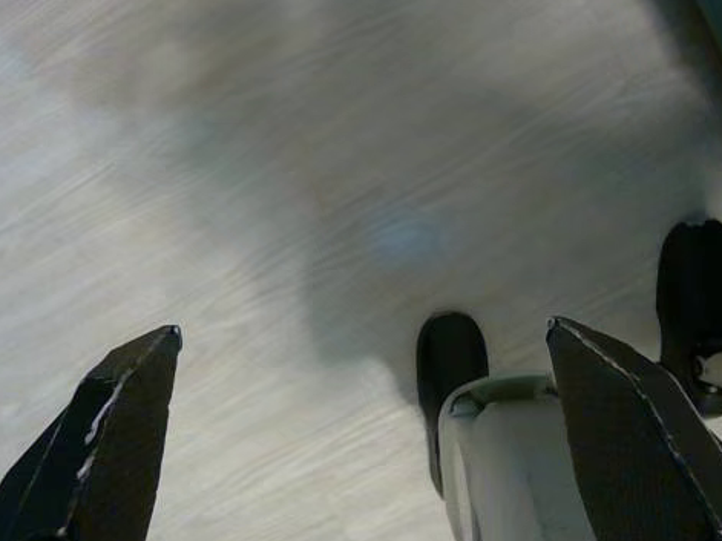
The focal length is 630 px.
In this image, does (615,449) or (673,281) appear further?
(673,281)

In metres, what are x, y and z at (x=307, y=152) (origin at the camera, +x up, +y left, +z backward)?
(0.120, 0.056, -0.624)

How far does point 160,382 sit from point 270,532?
619mm

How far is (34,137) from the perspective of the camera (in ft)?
2.075

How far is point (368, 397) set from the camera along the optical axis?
0.636 metres

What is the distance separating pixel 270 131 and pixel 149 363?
0.555 m

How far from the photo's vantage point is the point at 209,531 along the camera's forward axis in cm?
66.5

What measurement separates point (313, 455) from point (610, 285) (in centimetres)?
34.8

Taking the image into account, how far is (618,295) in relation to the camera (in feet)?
2.102

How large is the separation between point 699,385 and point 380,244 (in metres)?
0.328

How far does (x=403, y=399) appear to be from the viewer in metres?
0.635

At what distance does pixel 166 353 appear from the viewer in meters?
0.105

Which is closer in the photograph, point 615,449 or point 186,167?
point 615,449

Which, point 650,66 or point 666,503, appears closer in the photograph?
point 666,503

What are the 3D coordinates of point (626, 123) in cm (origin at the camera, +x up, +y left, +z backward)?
(14.4, -25.7, -61.4)

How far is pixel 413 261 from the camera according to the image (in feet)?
2.052

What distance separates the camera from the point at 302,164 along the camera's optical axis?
2.050 ft

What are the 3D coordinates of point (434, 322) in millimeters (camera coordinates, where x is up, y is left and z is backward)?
(-50, -70, -608)

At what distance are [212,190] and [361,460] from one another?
0.317 meters

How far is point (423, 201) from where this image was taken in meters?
0.624

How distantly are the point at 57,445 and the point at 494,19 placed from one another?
0.618 meters
